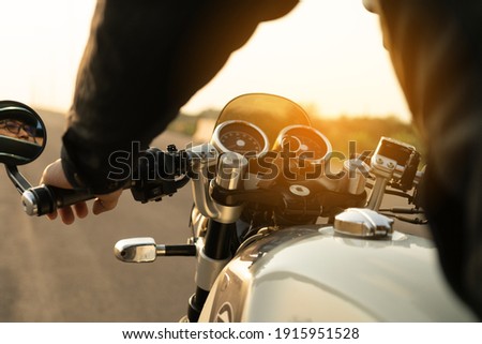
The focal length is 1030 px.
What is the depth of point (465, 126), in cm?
92.8
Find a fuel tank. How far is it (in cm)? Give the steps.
Location: (334, 281)
Opposite edges: (216, 281), (446, 283)
Size in the image = sqrt((446 - 216)^2 + (283 - 281)^2) = 230 px
Physical size: about 28.6 cm
Depth = focal length * physical size / size in the image = 1030 * 28.6 / 230 = 128.1 cm
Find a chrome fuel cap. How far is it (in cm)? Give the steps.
Location: (363, 223)
Opposite edges: (334, 221), (392, 226)
Size in the image = sqrt((392 - 334)^2 + (226 - 221)^2) = 58 px
Physical size: about 7.7 cm
Depth = focal length * physical size / size in the image = 1030 * 7.7 / 58 = 136.7 cm
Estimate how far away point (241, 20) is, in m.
1.119
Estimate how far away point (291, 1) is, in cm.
114.1
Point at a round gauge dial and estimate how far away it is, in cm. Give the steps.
Location: (304, 143)
Opposite edges: (280, 134), (330, 151)
Size in the image = sqrt((330 - 280)^2 + (151 - 134)^2) = 53 px
Physical size: about 8.6 cm
Depth = focal length * physical size / size in the image = 1030 * 8.6 / 53 = 167.1 cm
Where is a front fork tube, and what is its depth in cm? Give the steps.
Location: (210, 264)
Opposite edges: (191, 322), (224, 224)
Size in the image = sqrt((224 - 191)^2 + (322 - 224)^2) = 103 px
Physical size: about 17.0 cm
Depth = focal length * physical size / size in the image = 1030 * 17.0 / 103 = 170.0 cm
